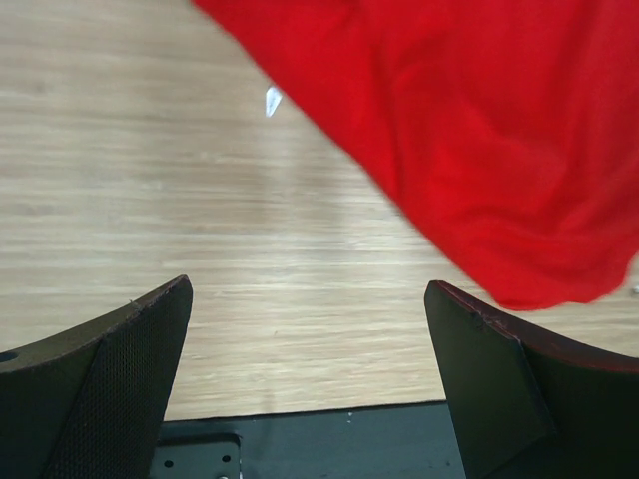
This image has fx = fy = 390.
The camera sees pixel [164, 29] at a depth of two hundred seventeen millimetres.
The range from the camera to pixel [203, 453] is two hundred eighty-one millimetres.
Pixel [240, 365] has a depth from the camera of two hundred seventy-eight millimetres.
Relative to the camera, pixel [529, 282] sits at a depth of two hundred ninety-nine millimetres.
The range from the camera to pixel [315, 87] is two hundred thirty-seven millimetres.
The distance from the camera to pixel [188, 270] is two hundred fifty-four millimetres.
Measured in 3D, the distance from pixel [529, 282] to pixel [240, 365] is two hundred twenty-six millimetres.
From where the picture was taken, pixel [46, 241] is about two hundred thirty-three millimetres away.
